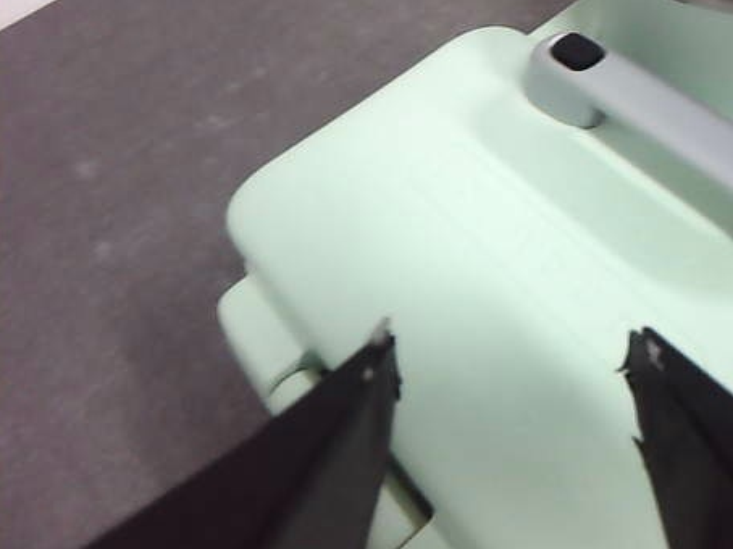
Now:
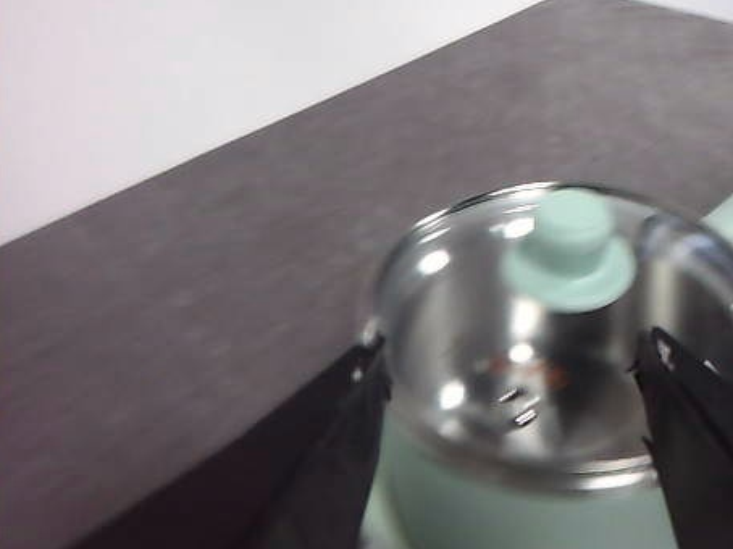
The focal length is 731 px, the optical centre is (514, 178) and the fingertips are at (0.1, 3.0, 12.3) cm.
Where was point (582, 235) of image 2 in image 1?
out of view
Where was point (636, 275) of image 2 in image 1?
out of view
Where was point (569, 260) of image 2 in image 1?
out of view
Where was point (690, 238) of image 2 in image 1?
out of view
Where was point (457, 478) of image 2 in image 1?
[687, 4]
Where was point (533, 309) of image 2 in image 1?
out of view
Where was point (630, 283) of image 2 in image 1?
out of view
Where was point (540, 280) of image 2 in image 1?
out of view
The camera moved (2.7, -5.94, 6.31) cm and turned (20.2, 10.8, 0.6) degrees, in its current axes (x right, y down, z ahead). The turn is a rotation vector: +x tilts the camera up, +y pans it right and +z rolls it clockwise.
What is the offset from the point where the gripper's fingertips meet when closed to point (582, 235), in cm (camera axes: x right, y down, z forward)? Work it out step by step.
In image 1: out of view, so can't triangulate
Depth by eye ≈ 26.7 cm
Right of the camera = (x - centre x) · depth / focal length = (582 - 514) · 26.7 / 731 = 2.5 cm
Down from the camera = (y - centre y) · depth / focal length = (235 - 178) · 26.7 / 731 = 2.1 cm
From the fingertips = (right, down, depth) - fingertips = (2.5, 2.1, 26.7) - (0.1, 3.0, 12.3) = (2.4, -0.9, 14.4) cm
Would closing now pinch that exact spot? no
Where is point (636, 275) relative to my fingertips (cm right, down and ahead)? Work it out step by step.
In image 1: out of view, so can't triangulate
Depth by eye ≈ 29.1 cm
Right of the camera = (x - centre x) · depth / focal length = (636 - 514) · 29.1 / 731 = 4.9 cm
Down from the camera = (y - centre y) · depth / focal length = (275 - 178) · 29.1 / 731 = 3.9 cm
From the fingertips = (right, down, depth) - fingertips = (4.9, 3.9, 29.1) - (0.1, 3.0, 12.3) = (4.8, 0.9, 16.8) cm
Would closing now pinch that exact spot? no
